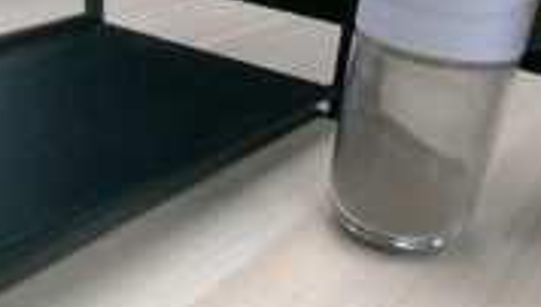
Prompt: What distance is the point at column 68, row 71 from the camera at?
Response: It's 0.401 m away.

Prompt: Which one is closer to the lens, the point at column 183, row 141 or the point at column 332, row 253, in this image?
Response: I'd say the point at column 332, row 253.

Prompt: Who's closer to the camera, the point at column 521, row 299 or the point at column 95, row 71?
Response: The point at column 521, row 299 is closer to the camera.

